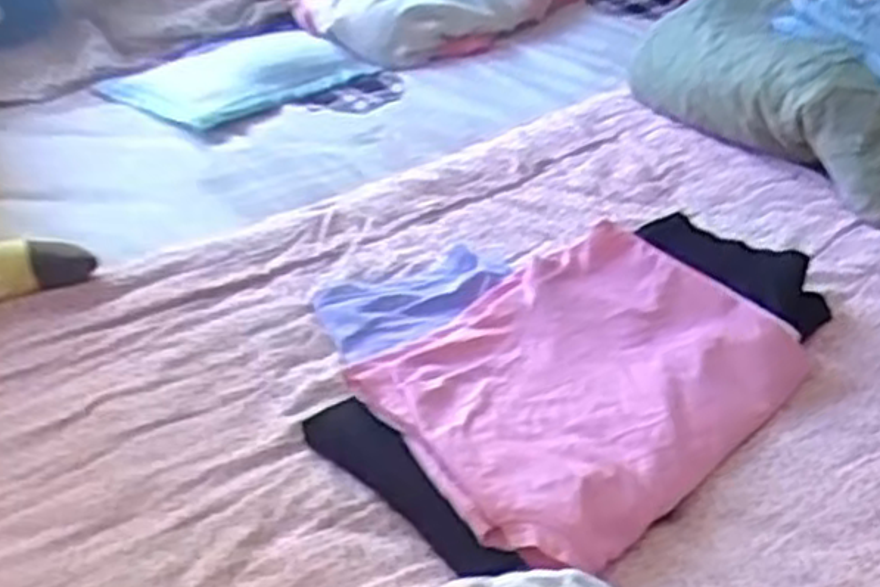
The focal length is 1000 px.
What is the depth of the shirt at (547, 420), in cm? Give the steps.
Opposite edges: (479, 540), (756, 302)
Real span: about 30.6 cm
Apparent span = sqrt((756 - 479)^2 + (540 - 302)^2) = 365 px
Depth = focal length * real span / apparent span = 1000 * 30.6 / 365 = 83.8 cm
